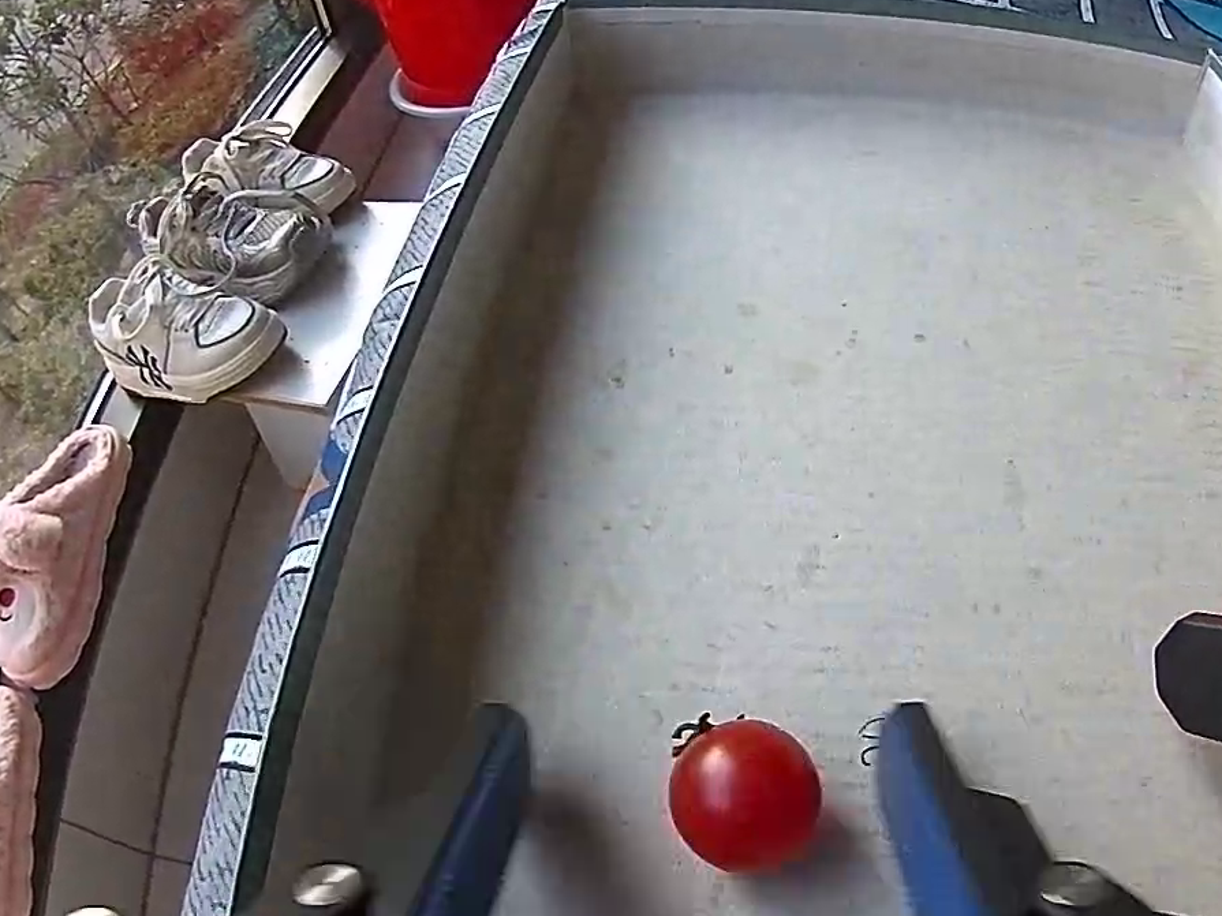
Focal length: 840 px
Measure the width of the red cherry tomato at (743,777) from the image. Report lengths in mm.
21 mm.

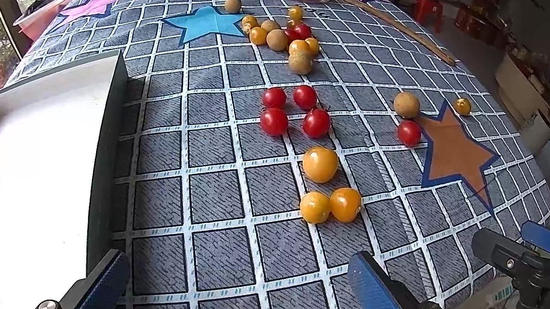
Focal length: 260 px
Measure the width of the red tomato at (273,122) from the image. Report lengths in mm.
21 mm.

